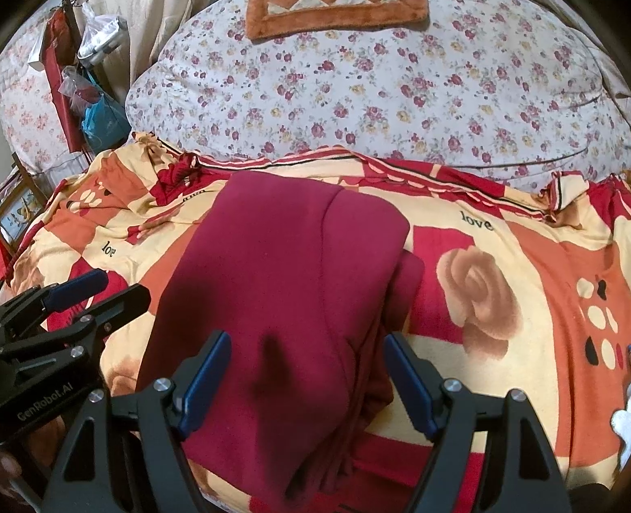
Prompt: Quick one: depth of the maroon garment at (x=284, y=283), in centimetres?
Response: 16.5 cm.

Prompt: Please report the distance between the lens and the point at (x=276, y=452). (Unit: centimetres)
Response: 9.7 cm.

Prompt: how far is it the point at (x=276, y=452) to the maroon garment at (x=284, y=283)
(Unit: centimetres)
Response: 10.6 cm.

Prompt: Does the point at (x=252, y=83) lie farther from the camera than the point at (x=215, y=229)?
Response: Yes.

